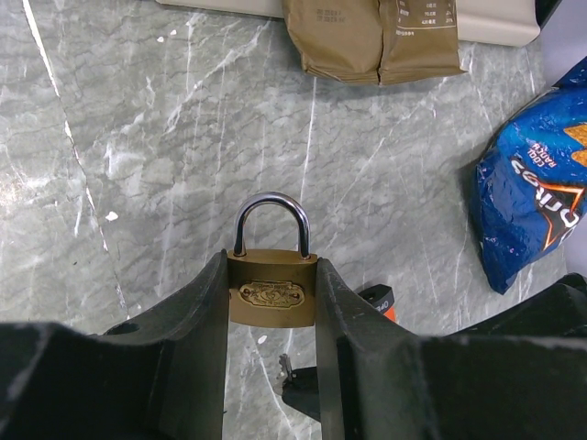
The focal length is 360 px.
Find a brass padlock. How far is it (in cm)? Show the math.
Pixel: (271, 281)
Opposite edges: (272, 192), (272, 326)
Size in pixels = 326 − 192 = 134 px
Actual size ≈ 5.6 cm
Depth = focal length × actual size ÷ size in pixels = 360 × 5.6 ÷ 134 = 15.0 cm
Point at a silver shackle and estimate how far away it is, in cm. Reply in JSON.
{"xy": [260, 199], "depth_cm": 13.7}
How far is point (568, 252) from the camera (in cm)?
56.3
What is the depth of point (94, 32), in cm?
21.7
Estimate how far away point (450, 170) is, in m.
0.40
